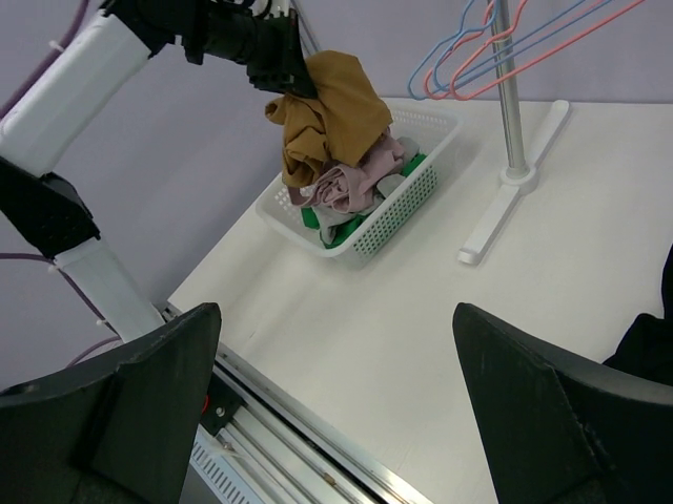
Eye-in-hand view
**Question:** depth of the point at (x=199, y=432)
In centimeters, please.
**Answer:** Estimated at 65.2 cm.

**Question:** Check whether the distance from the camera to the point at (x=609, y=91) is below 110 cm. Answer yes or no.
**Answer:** Yes

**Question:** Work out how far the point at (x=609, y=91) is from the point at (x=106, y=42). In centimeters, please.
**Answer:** They're about 75.8 cm apart.

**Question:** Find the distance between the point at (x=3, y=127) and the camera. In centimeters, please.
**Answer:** About 39.5 cm.

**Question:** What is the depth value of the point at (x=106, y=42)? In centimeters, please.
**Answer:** Maybe 40.5 cm.

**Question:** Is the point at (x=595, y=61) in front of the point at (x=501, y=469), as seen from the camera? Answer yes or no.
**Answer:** No

